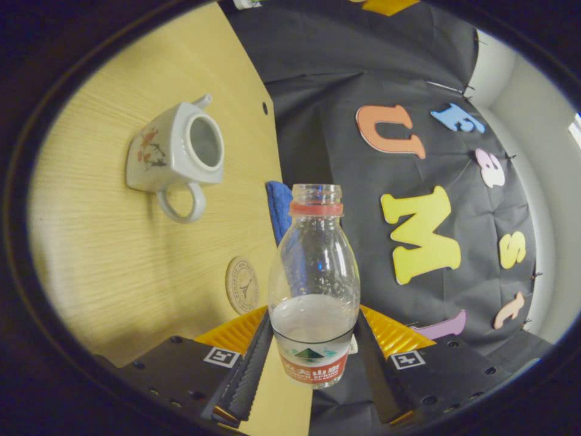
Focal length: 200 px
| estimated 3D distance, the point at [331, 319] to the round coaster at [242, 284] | 0.209 m |
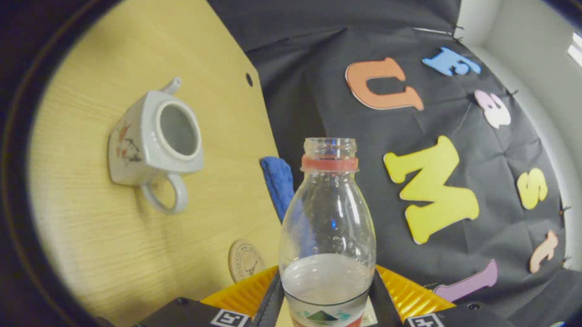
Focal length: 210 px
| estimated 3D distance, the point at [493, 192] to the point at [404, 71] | 0.758 m |
